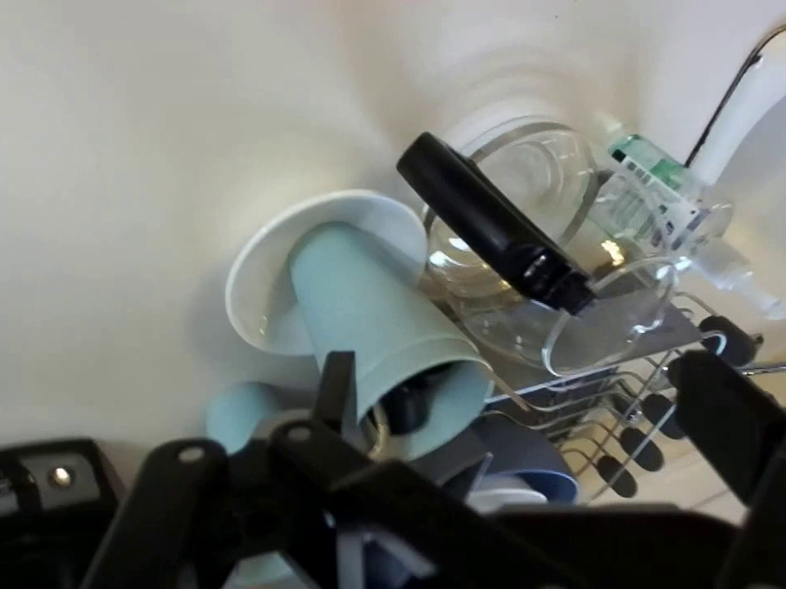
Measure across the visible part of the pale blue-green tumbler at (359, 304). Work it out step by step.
True size ≈ 15.9 cm
Edge pixels: (309, 233), (453, 436)
Apparent size = √((453 − 309)² + (436 − 233)²) = 249 px
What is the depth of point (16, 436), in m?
0.402
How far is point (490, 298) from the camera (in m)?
0.488
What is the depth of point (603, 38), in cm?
39.8
